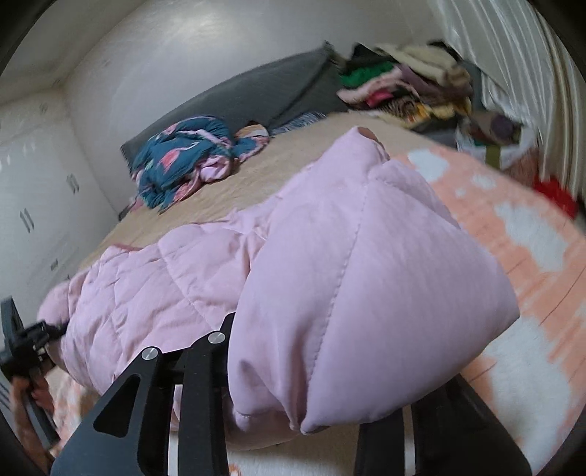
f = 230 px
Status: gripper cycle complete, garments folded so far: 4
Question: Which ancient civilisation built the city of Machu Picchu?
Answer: The Inca

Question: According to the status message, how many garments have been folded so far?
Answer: 4 garments

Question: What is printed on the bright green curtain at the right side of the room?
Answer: The curtain at the right is not bright green; it is whitish or pale grey.

Question: So which is further, the spot at (284, 129) or the point @ (183, 157)?
Answer: the spot at (284, 129)

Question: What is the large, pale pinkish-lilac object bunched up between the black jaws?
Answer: A piece of fabric

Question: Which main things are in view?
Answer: Gripper, fabrics, bed, clothes pile, curtain

Question: The spot at (424, 106) vs the spot at (470, 153): how much deeper into the scene is the first?
Answer: 6.8 inches

